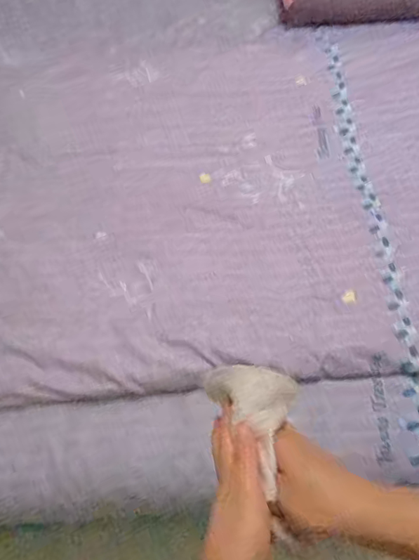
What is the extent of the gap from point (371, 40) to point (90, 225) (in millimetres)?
890

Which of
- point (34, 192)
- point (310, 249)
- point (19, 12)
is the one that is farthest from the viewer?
point (19, 12)

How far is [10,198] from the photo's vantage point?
3.636ft

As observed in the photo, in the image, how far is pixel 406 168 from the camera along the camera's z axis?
108.7 centimetres

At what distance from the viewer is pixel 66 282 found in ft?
3.226

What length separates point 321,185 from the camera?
3.535 ft

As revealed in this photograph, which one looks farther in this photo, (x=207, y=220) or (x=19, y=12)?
(x=19, y=12)

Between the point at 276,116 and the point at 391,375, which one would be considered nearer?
the point at 391,375

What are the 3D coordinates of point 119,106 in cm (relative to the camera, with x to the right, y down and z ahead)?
(-22.0, -42.6, 122.9)

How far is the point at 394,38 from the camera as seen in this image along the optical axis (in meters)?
1.300

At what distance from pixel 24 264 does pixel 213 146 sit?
0.488 meters

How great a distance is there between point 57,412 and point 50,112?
0.720m

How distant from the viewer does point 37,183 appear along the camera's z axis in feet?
3.712

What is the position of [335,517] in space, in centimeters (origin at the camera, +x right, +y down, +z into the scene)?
(9.1, 17.1, 38.0)

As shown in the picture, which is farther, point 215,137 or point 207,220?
point 215,137

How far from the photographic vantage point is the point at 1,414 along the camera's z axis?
91.4 cm

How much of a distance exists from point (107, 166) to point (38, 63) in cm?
38.0

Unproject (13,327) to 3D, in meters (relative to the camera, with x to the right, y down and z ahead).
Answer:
(-0.353, 0.084, 0.934)

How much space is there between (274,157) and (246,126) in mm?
118

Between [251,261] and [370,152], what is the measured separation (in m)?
0.392

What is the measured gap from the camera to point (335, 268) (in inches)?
38.47

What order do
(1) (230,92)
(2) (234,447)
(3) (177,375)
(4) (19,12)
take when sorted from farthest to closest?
(4) (19,12), (1) (230,92), (3) (177,375), (2) (234,447)

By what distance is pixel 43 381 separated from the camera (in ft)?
2.919
